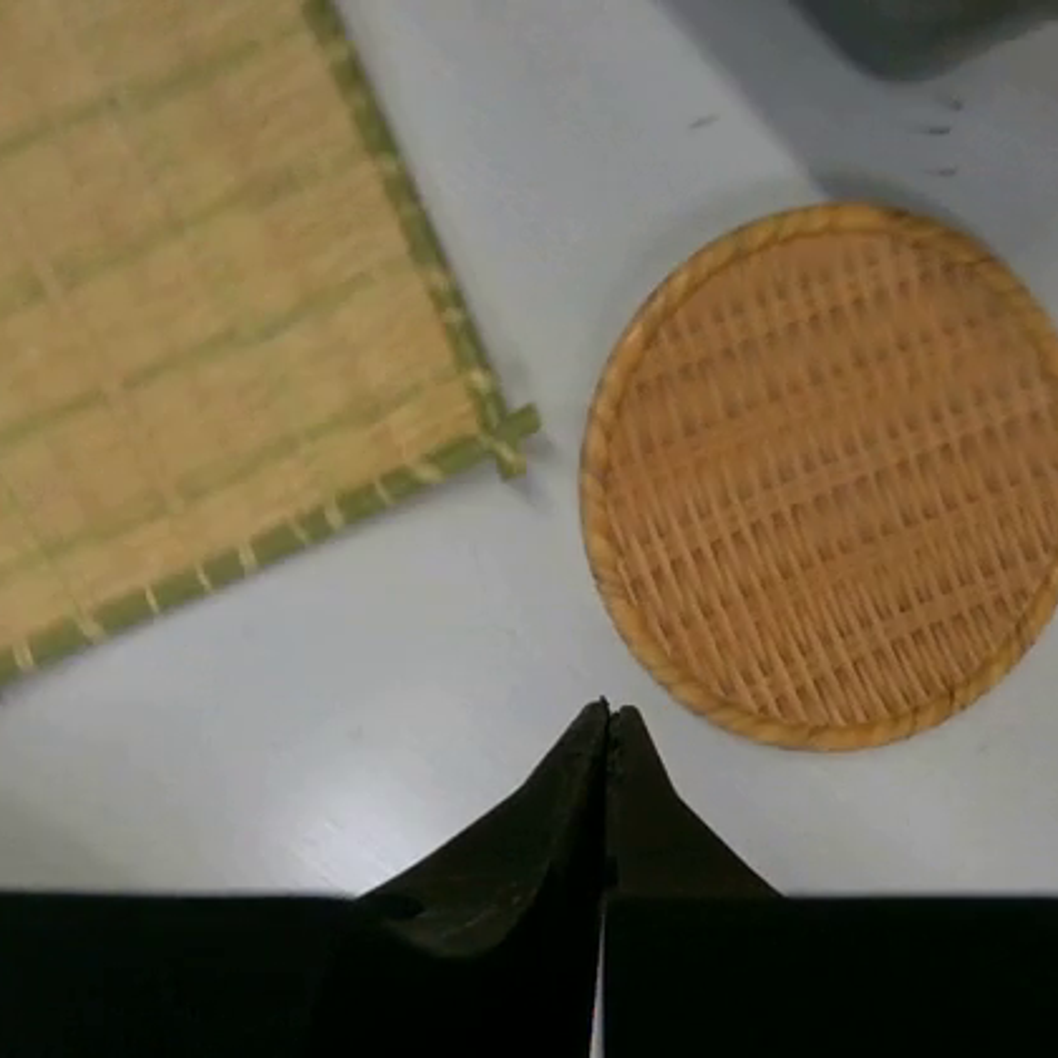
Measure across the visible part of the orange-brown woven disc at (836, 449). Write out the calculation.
Real span: about 17.6 cm
Edges: (836, 205), (836, 746)
Apparent span = 746 - 205 = 541 px
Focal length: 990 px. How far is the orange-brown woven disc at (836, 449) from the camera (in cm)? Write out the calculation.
Depth = focal length * real span / apparent span = 990 * 17.6 / 541 = 32.2 cm
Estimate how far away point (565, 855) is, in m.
0.088
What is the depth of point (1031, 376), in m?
0.333
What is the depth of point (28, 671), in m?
0.300
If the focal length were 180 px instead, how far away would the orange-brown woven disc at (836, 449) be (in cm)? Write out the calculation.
Depth = focal length * real span / apparent span = 180 * 17.6 / 541 = 5.9 cm
